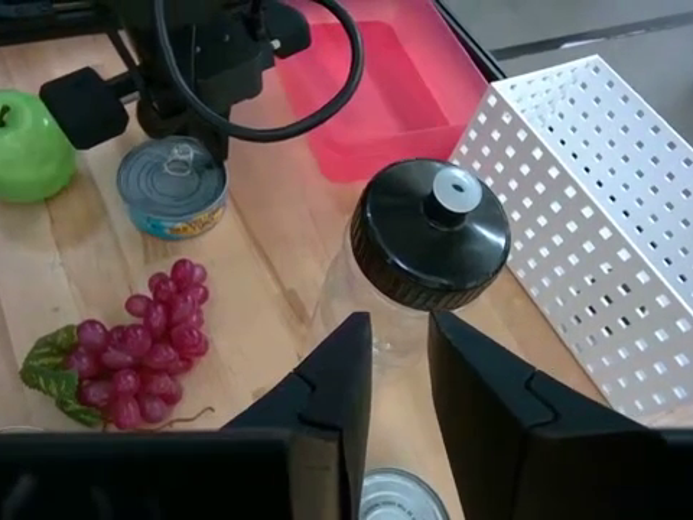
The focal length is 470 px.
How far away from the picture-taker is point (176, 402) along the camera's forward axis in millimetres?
323

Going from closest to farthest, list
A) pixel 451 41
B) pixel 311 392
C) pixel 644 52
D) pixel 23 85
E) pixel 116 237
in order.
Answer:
1. pixel 311 392
2. pixel 116 237
3. pixel 23 85
4. pixel 451 41
5. pixel 644 52

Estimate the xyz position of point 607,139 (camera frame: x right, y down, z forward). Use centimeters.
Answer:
(25.6, -11.9, 45.0)

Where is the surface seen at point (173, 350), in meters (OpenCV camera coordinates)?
(-0.111, 0.058, 0.308)

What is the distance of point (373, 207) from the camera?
0.19 meters

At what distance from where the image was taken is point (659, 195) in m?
0.42

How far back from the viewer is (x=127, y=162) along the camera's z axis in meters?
0.38

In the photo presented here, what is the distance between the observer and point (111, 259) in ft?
1.24

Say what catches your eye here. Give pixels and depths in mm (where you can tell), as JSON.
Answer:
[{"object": "red grapes", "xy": [136, 347], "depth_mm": 302}, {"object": "black-capped clear jar", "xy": [428, 237]}]

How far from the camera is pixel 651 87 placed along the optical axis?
2.21 m

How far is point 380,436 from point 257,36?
0.29 meters

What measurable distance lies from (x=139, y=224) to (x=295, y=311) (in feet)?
0.47

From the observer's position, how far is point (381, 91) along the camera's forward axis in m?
0.53

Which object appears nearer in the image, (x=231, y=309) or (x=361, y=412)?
(x=361, y=412)

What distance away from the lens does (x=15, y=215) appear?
0.38 m

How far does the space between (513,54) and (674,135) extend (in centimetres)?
197.8

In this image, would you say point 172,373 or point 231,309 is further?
point 231,309
